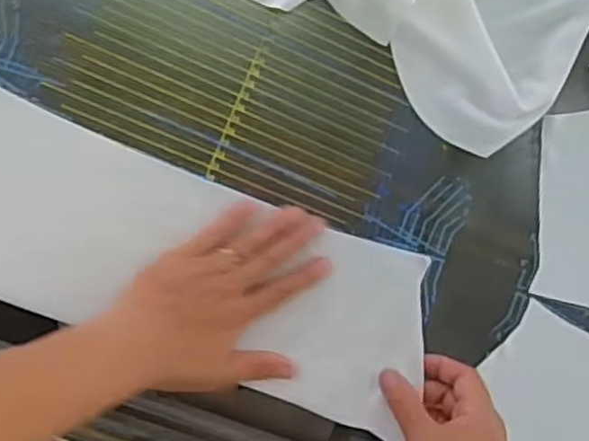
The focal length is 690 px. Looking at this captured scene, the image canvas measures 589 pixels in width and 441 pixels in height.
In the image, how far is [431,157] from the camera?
1.883ft

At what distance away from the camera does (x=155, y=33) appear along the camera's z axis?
0.506 meters

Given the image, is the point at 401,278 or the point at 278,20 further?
the point at 401,278

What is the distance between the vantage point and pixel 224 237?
519mm

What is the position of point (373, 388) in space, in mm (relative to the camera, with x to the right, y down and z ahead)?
(64, 136, 582)

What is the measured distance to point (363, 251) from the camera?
0.568m

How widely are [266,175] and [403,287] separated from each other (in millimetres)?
149

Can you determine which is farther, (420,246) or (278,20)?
(420,246)

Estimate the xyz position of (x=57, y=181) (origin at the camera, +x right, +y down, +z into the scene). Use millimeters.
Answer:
(-184, -30, 522)

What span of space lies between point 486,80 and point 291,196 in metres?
0.188

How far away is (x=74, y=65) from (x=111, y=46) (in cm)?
3.1

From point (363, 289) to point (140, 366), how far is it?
197 mm

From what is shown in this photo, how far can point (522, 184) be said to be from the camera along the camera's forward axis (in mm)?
608

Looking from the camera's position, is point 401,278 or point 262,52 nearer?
point 262,52

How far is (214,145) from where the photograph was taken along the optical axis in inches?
20.71

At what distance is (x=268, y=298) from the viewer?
1.771 feet

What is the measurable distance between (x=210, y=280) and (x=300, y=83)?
0.171 m

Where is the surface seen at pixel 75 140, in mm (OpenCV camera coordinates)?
(-168, -62, 516)

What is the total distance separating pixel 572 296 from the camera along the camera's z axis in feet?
4.381

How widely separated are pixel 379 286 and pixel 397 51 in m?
0.193

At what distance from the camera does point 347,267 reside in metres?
0.566
